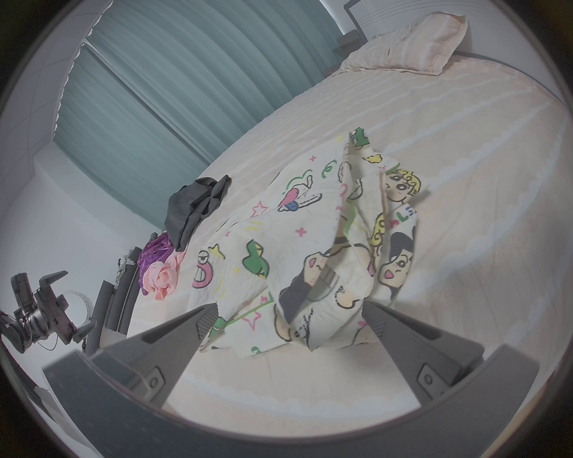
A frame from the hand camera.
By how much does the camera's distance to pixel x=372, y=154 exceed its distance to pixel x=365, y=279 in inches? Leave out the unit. 2.0
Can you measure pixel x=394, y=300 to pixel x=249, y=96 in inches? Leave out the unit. 63.2
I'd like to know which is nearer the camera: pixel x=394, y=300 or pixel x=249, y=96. pixel x=394, y=300
